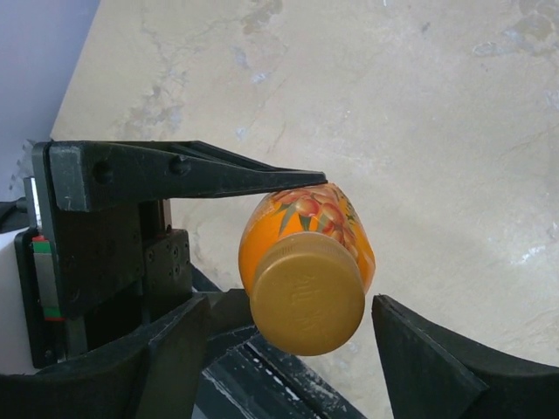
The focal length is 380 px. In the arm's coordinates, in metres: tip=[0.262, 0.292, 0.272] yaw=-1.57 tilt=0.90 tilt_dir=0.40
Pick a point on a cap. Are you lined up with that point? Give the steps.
Cap: pixel (307, 298)
Where the gripper would land if lowered straight down: (290, 307)
Error right in the image ~ 0.015 m
Error up in the image ~ 0.006 m
Image right, in the arm's axes = (cos(yaw), sin(yaw)) = (cos(-1.57), sin(-1.57)) = (0.001, -1.000)
Image up, in the arm's axes = (-sin(yaw), cos(yaw)) = (1.000, 0.001)
Move = error right * image right + error up * image up = 0.015 * (0.001, -1.000) + 0.006 * (1.000, 0.001) = (0.006, -0.015) m
Goal = tip + move = (0.262, 0.292) + (0.006, -0.015) = (0.268, 0.277) m
Length of the move = sqrt(0.006**2 + (-0.015)**2) = 0.016 m
Lined up (within 0.02 m)? 0.016 < 0.02, so yes
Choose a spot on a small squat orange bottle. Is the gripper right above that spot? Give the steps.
Small squat orange bottle: pixel (307, 257)
Where the gripper would land if lowered straight down: (290, 307)
Error right in the image ~ 0.016 m
Error up in the image ~ 0.020 m
Image right, in the arm's axes = (cos(yaw), sin(yaw)) = (cos(-1.57), sin(-1.57)) = (0.001, -1.000)
Image up, in the arm's axes = (-sin(yaw), cos(yaw)) = (1.000, 0.001)
Move = error right * image right + error up * image up = 0.016 * (0.001, -1.000) + 0.020 * (1.000, 0.001) = (0.020, -0.016) m
Goal = tip + move = (0.262, 0.292) + (0.020, -0.016) = (0.282, 0.276) m
Length of the move = sqrt(0.020**2 + (-0.016)**2) = 0.026 m
Lined up (within 0.02 m)? 0.026 >= 0.02, so no
